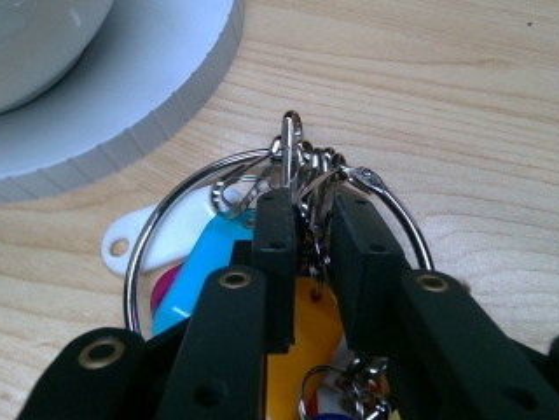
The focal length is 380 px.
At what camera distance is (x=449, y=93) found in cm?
13.9

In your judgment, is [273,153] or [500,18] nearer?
[273,153]

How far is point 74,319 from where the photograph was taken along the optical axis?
116mm

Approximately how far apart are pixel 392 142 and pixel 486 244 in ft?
0.147

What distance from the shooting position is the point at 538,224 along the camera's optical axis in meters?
0.117

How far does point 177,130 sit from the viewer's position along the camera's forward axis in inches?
5.52

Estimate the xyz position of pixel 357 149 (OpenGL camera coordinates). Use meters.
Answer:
(0.027, 0.021, -0.133)

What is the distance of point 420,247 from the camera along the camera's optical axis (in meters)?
0.111

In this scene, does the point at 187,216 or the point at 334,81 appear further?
the point at 334,81

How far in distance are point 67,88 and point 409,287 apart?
0.132 meters

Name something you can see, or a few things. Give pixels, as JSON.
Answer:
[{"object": "key ring", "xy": [287, 149]}]

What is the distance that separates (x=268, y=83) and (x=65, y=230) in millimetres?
90

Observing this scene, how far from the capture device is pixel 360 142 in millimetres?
134

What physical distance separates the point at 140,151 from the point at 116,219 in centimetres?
2.6

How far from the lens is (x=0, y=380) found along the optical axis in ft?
0.363

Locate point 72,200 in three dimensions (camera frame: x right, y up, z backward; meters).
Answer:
(-0.072, 0.003, -0.133)

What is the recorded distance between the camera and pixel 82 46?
0.388 ft
